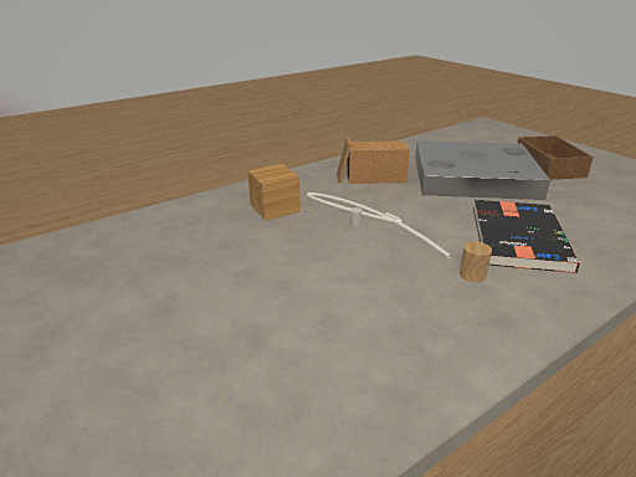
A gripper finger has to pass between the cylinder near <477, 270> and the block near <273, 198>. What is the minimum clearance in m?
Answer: 0.277 m.
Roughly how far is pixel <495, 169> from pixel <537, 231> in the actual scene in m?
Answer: 0.185 m.
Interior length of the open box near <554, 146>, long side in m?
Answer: 0.118 m.
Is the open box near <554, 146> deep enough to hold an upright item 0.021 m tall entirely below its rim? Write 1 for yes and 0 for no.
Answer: 1
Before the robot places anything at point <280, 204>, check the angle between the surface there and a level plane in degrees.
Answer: 90 deg.
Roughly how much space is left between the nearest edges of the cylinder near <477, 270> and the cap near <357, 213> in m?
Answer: 0.173 m.
